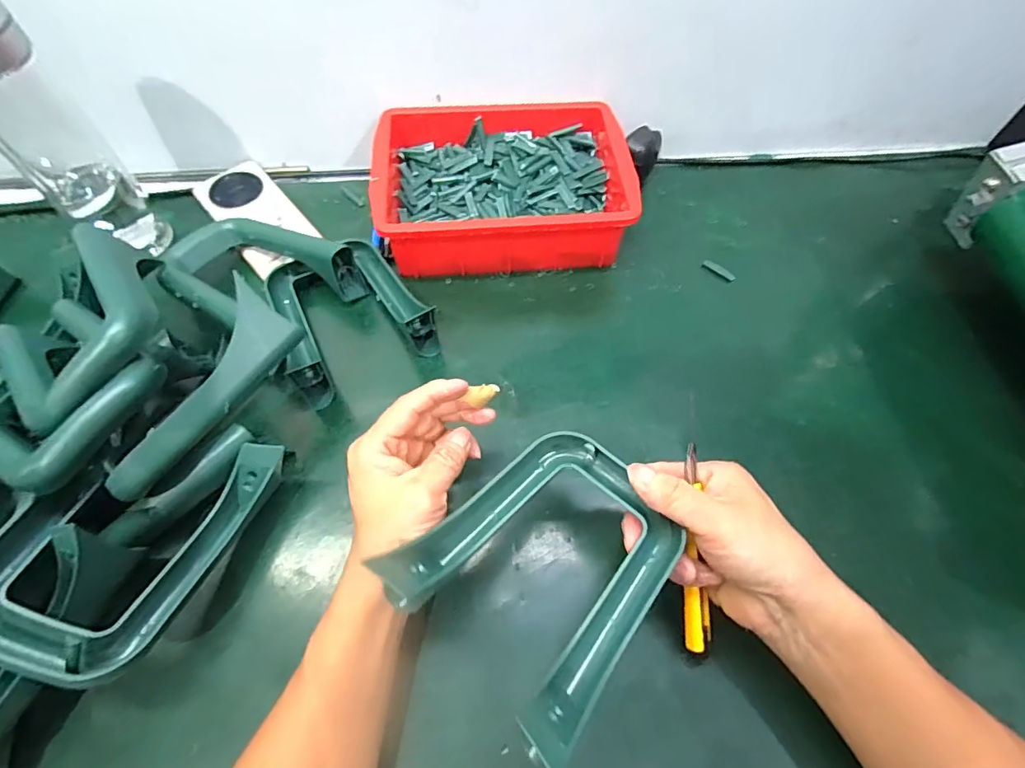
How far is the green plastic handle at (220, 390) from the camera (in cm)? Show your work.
Endpoints: (256, 292), (124, 502)
Physical span ≈ 16.5 cm
Span in pixels = √((256 − 124)² + (502 − 292)²) = 248 px
Focal length ≈ 480 px
Depth = focal length × physical span / span in pixels = 480 × 16.5 / 248 = 31.9 cm
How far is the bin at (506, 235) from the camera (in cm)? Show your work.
Endpoints: (368, 194), (640, 182)
Physical span ≈ 28.3 cm
Span in pixels = √((640 − 368)² + (194 − 182)²) = 272 px
Depth = focal length × physical span / span in pixels = 480 × 28.3 / 272 = 49.9 cm
